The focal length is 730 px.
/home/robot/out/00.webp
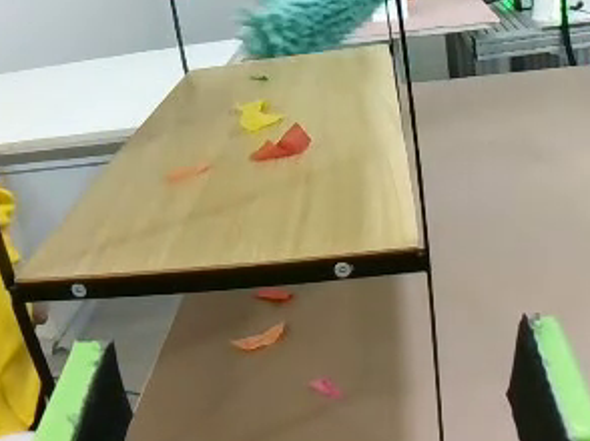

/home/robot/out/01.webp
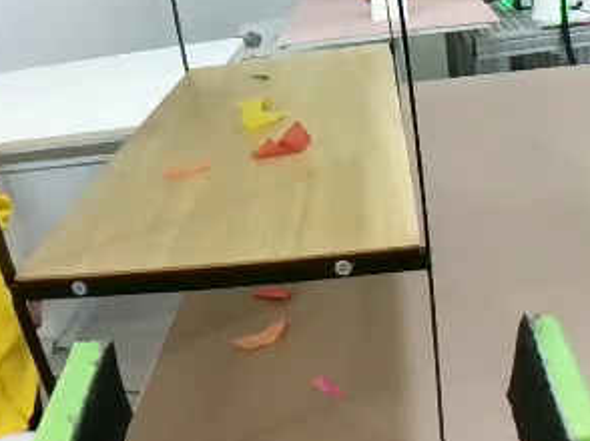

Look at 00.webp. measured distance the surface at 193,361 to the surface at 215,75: 26.7 cm
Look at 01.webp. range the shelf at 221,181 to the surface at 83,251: 9.7 cm
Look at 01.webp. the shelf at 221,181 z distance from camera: 42.1 cm
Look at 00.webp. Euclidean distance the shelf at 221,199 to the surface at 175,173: 5.9 cm
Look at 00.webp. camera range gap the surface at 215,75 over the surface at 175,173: 21.2 cm
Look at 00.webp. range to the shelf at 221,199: 39.8 cm
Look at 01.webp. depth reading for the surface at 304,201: 37.6 cm
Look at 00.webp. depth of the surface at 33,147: 116.8 cm
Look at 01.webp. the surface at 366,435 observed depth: 44.1 cm
